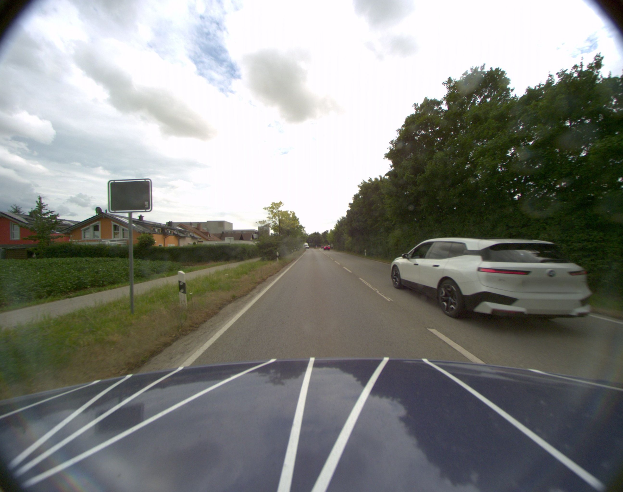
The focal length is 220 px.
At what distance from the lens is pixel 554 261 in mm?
2824

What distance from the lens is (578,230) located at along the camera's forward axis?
253 inches

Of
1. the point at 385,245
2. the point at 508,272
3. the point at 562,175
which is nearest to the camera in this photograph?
the point at 508,272

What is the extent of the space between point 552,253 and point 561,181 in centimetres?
790

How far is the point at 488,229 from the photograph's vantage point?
9474 mm

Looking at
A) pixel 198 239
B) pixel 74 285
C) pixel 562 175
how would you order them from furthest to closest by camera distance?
pixel 198 239 > pixel 74 285 > pixel 562 175

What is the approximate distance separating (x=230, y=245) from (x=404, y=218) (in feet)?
62.0

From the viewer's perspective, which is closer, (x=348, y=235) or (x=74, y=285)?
(x=74, y=285)

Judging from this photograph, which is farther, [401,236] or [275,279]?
[401,236]

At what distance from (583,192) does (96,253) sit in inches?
1442

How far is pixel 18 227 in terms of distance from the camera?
2816 centimetres

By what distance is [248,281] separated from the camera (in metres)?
9.40

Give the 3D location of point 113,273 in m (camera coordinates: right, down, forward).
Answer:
(-11.10, 1.37, 12.18)

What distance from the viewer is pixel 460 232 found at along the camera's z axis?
1100 cm

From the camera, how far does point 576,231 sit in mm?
7065

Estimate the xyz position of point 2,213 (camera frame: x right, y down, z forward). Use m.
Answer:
(-38.79, -4.37, 27.31)

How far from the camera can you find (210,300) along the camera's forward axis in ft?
20.6

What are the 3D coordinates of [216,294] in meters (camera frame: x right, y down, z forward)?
(-3.08, 1.48, 6.98)

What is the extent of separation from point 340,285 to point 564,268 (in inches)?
263

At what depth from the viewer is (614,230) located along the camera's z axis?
6301 mm

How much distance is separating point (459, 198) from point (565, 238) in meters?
3.43

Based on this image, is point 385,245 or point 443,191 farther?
point 385,245

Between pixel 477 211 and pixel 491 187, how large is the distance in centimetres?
137
